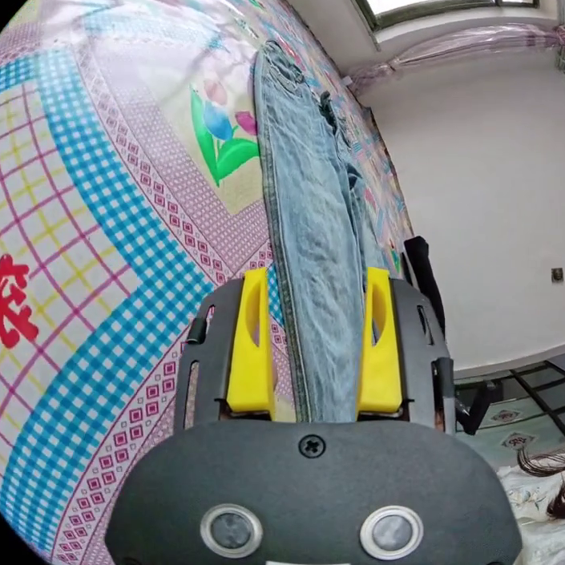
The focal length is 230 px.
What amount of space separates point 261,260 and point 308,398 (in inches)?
4.88

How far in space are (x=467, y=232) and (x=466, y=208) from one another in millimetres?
162

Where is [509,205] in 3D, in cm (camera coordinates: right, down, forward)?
(138.0, -47.6, 86.8)

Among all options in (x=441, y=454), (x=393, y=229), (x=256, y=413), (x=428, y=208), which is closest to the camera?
(x=441, y=454)

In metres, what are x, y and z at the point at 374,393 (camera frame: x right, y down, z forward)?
(0.028, 0.035, 0.062)

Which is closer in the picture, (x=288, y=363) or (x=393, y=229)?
(x=288, y=363)

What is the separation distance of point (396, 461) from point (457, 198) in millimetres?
1644

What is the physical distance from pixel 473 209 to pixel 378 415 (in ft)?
5.280

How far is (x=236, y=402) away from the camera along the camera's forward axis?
6.6 cm

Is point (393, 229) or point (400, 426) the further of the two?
point (393, 229)

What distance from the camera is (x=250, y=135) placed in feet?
0.667

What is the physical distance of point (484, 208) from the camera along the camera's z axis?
989 millimetres

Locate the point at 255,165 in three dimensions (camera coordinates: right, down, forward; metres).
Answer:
(-0.029, -0.113, 0.203)

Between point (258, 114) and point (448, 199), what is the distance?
1.501m

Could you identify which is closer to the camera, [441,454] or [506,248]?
[441,454]

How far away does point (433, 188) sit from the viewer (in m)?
1.218

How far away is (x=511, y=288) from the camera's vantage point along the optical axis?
89.4 centimetres

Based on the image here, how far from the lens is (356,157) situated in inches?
23.67

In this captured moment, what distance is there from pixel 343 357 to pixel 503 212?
1.538m

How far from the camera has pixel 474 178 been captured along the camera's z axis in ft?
3.299

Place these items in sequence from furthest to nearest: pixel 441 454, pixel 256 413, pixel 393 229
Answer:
pixel 393 229
pixel 256 413
pixel 441 454

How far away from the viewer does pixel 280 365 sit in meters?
0.175

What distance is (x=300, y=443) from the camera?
1.90 inches
